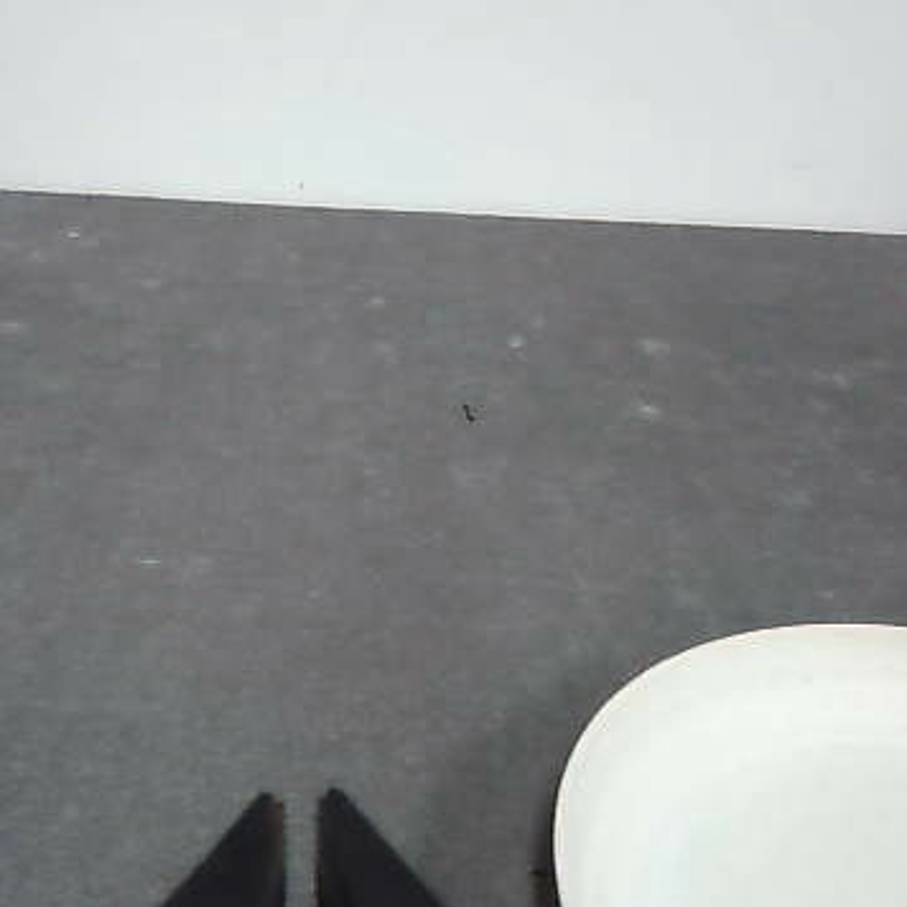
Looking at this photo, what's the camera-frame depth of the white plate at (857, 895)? around 0.271 m
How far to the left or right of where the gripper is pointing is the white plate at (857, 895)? right: 0.128 m
